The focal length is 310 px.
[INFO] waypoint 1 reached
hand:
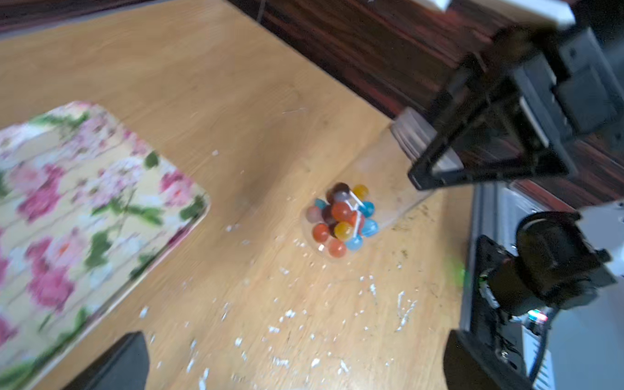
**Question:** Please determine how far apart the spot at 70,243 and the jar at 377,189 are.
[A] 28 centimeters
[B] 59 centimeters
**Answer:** [A]

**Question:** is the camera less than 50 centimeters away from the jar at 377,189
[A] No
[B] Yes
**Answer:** [B]

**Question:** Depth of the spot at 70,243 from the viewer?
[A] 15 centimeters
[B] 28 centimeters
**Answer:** [B]

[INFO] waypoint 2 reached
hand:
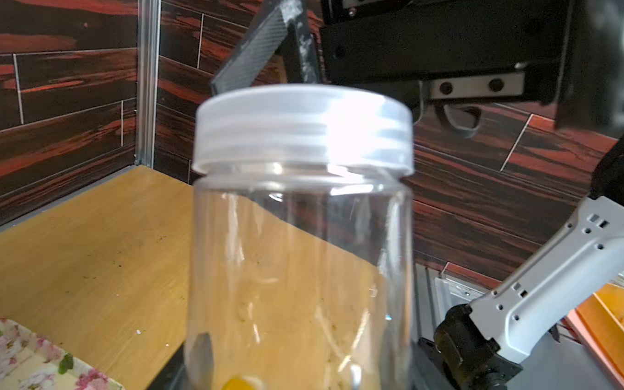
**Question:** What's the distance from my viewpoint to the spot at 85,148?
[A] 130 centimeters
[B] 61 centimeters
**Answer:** [B]

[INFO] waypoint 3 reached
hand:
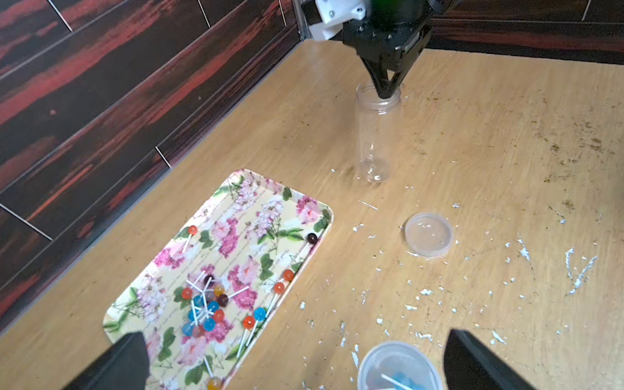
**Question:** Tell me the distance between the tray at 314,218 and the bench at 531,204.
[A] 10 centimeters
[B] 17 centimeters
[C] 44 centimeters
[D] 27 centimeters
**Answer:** [D]

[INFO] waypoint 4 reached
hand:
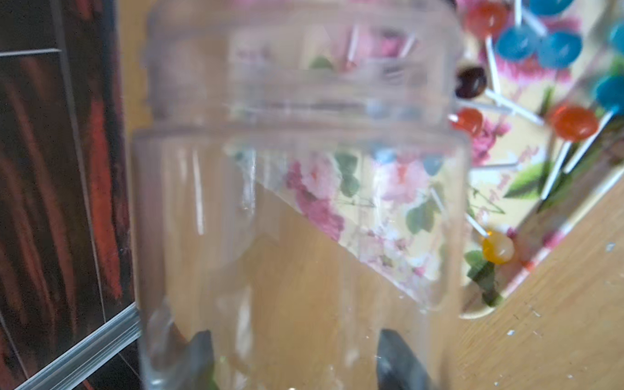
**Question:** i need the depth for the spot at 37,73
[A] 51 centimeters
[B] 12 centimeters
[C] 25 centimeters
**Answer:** [C]

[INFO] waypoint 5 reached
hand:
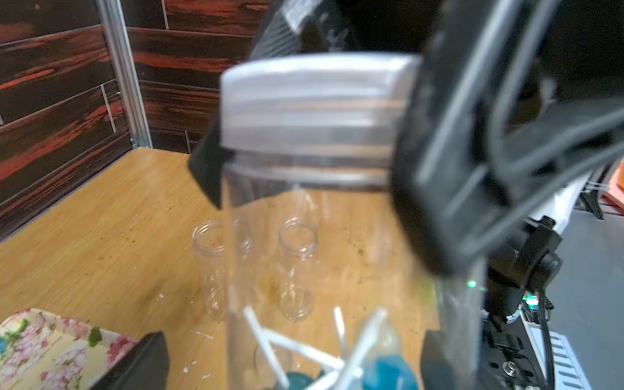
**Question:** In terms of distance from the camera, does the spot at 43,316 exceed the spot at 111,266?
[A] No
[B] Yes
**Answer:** [A]

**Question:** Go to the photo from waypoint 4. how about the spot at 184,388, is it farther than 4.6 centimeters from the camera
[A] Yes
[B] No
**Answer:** [A]

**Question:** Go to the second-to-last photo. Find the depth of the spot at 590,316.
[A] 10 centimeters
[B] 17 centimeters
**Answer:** [B]

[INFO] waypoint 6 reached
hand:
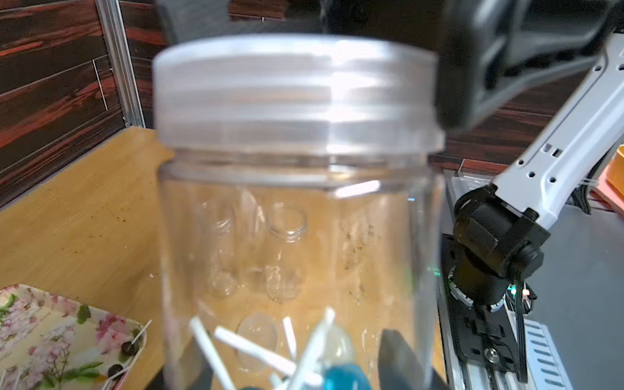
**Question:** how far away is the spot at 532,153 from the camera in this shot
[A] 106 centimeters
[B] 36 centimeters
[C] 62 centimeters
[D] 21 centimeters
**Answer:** [B]

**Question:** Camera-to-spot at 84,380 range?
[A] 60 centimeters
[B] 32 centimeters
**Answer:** [B]

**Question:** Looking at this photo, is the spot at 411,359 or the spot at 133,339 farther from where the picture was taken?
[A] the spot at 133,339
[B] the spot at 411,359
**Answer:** [A]

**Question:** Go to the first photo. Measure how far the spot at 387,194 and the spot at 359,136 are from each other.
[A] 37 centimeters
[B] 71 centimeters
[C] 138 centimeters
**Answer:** [A]

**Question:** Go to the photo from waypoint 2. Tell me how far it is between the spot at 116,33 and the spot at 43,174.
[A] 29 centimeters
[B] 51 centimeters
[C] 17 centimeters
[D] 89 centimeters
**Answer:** [A]

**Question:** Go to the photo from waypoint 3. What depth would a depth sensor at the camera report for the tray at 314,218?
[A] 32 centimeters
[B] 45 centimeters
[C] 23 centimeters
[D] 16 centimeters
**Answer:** [B]

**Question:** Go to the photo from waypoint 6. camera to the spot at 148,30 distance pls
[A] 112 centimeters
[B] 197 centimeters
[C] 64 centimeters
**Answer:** [C]

